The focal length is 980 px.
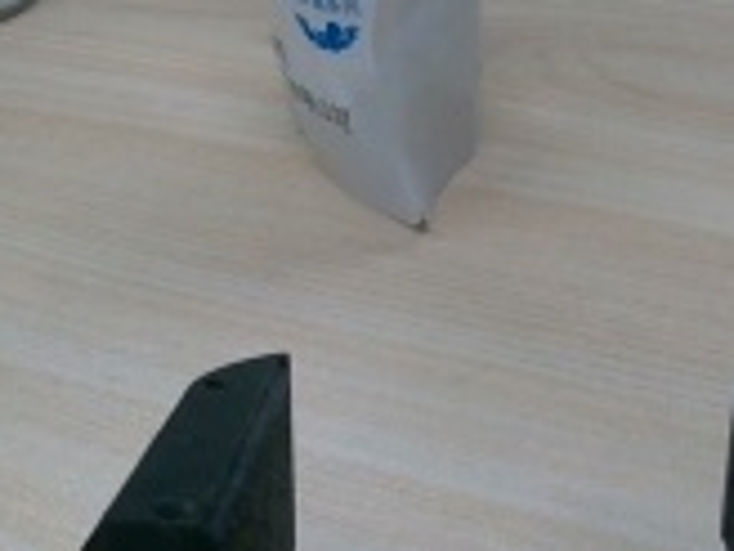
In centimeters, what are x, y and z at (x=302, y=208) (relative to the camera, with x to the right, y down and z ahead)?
(-1.3, -1.4, 21.2)

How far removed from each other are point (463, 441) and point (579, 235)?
0.200ft

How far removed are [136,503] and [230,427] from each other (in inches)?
0.54

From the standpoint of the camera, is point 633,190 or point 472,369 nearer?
point 472,369

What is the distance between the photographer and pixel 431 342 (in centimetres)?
17.4

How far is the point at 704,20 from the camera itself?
0.271 meters

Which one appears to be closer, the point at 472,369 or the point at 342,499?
the point at 342,499

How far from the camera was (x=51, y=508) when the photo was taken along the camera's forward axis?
151mm

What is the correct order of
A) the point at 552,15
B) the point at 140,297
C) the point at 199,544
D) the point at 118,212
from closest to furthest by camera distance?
the point at 199,544 → the point at 140,297 → the point at 118,212 → the point at 552,15

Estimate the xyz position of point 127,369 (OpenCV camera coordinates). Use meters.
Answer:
(-0.042, 0.017, 0.174)

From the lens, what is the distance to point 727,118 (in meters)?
0.228

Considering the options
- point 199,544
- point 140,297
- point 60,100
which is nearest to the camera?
point 199,544

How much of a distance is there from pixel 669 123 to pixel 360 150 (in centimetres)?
7.9

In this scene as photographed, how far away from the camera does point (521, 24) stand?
27.7 cm

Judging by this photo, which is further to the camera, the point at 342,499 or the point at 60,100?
the point at 60,100

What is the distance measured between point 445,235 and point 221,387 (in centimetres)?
11.4

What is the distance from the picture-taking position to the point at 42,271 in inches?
7.88

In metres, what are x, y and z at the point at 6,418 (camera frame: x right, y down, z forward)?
(-0.061, 0.025, 0.167)

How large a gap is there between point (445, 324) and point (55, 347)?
2.81 inches

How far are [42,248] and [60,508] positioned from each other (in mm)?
72

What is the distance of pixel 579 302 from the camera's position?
179mm

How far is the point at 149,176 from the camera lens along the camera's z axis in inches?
8.91

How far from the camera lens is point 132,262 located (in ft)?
0.658
